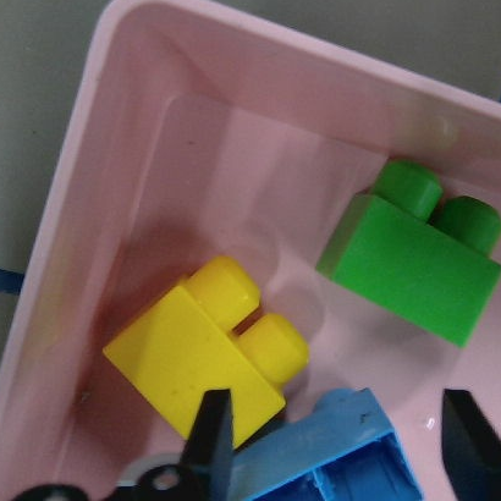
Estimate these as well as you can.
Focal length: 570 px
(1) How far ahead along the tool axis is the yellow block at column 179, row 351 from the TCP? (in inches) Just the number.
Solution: 2
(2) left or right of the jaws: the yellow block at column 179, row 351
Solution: left
